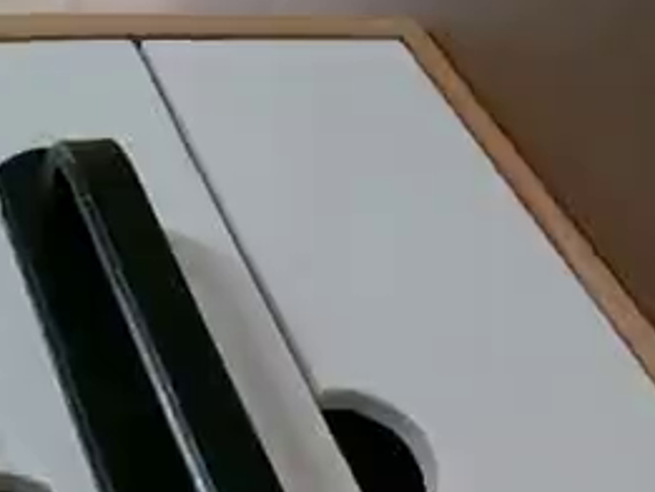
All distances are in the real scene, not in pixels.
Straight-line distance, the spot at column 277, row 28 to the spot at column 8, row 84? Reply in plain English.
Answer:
9.7 centimetres
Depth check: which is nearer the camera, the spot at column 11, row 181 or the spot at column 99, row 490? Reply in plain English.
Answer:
The spot at column 99, row 490.
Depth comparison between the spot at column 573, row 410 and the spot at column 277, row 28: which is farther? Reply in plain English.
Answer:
The more distant is the spot at column 277, row 28.
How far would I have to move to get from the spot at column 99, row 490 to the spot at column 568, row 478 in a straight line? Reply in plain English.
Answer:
Approximately 11.2 centimetres.
